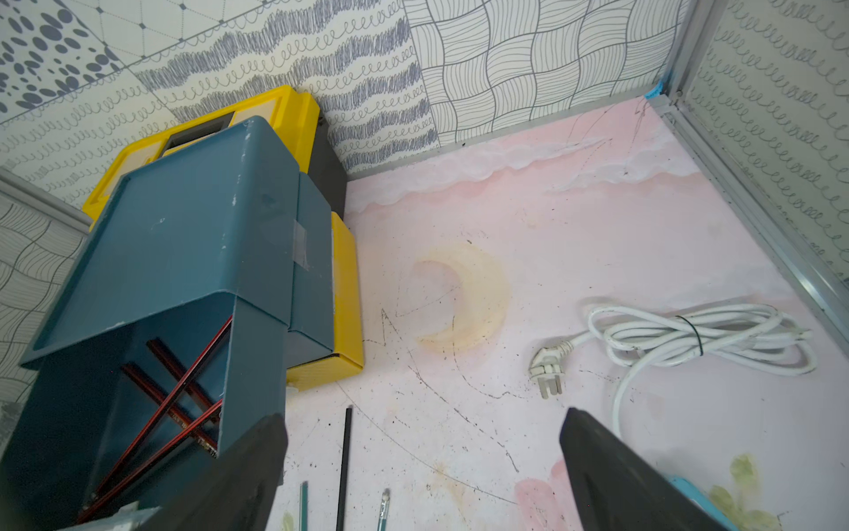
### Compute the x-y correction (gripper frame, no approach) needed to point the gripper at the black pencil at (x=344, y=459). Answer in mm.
left by 88 mm, down by 252 mm

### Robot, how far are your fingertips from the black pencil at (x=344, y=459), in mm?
about 303 mm

